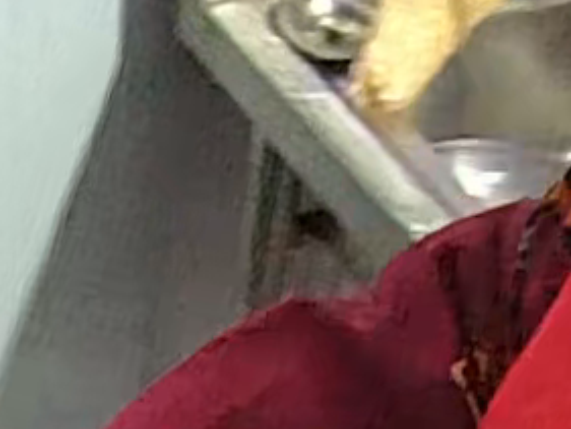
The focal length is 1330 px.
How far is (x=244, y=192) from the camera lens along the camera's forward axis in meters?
1.16

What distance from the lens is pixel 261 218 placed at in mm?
1197

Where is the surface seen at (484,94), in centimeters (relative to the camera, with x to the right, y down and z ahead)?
(17.0, -10.3, 115.5)

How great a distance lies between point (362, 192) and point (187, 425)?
1.551 ft

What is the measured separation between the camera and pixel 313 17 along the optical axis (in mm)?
1029

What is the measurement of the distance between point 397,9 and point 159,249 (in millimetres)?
391

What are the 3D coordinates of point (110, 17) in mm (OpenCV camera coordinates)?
(-150, -169, 1134)

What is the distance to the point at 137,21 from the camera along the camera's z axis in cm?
110.5

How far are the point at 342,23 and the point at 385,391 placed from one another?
63.7 cm

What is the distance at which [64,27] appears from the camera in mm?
1130

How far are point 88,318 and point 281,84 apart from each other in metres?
0.42

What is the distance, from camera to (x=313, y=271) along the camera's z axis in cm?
121.7

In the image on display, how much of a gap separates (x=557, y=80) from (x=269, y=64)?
0.32 metres

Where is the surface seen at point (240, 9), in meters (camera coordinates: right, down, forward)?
(-0.034, -0.156, 1.011)

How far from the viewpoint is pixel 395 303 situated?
431 millimetres

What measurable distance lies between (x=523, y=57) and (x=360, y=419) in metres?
0.77

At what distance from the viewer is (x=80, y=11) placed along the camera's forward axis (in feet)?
3.64

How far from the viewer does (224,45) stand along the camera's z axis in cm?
100.4
